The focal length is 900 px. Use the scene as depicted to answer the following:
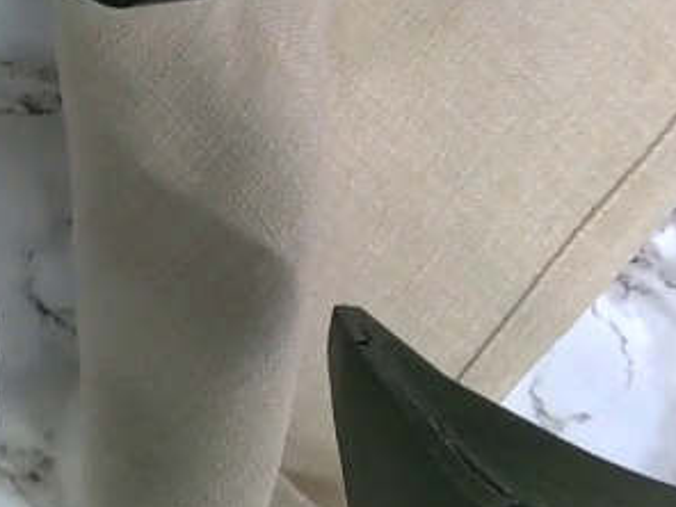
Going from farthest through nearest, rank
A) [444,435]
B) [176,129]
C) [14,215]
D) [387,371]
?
1. [14,215]
2. [176,129]
3. [387,371]
4. [444,435]

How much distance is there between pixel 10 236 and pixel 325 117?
0.231ft

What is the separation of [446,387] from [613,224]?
0.425 feet

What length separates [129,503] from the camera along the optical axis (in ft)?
0.589

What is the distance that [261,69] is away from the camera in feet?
0.534

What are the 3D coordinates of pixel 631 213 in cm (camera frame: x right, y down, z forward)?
(6.9, -1.0, 22.8)

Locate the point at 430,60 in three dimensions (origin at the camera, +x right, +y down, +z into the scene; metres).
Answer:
(0.020, -0.042, 0.200)

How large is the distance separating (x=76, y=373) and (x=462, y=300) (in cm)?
9.2

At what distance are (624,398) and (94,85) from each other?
16.1 centimetres

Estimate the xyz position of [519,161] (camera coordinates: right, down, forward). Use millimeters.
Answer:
(41, -21, 214)

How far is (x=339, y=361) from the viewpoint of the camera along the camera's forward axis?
147 millimetres

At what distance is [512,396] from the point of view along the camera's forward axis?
234mm

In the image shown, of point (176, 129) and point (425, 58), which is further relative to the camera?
point (425, 58)

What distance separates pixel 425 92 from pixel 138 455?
0.325 ft

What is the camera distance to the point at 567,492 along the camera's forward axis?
7.9 centimetres

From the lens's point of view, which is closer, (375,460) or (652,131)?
(375,460)

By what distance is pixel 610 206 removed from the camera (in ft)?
0.739

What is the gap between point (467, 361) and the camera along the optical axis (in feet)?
0.743

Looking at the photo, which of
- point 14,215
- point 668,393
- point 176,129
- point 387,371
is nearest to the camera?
point 387,371

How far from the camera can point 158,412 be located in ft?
0.569

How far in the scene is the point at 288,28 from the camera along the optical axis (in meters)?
0.168

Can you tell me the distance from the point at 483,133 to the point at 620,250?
0.160 feet

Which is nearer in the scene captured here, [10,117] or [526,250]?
[10,117]
